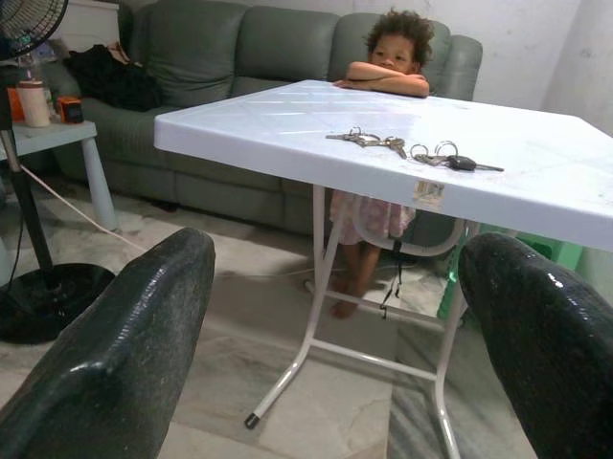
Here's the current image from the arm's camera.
Operator: What's the range from the camera to point [419, 32]? Give it in cm.
Robot: 103.8cm.
Operator: What's the range from the camera to point [163, 142]? Give it in cm.
Robot: 53.9cm.
Operator: What's the range from the camera to point [258, 386]? Give it in cm.
Robot: 101.1cm.
Operator: What's the range from the camera to point [180, 246]? Give it in cm.
Robot: 8.4cm.
Operator: What's the range from the camera to point [317, 403]? Give it in cm.
Robot: 98.5cm.
Operator: What's the range from the camera to point [543, 211]? Give it in cm.
Robot: 42.3cm.
Operator: what depth is point [162, 393] at
Give it in cm.
Robot: 7.0cm.
Operator: Find the distance between point [419, 32] and point [163, 142]. Give it in cm.
Robot: 80.4cm.
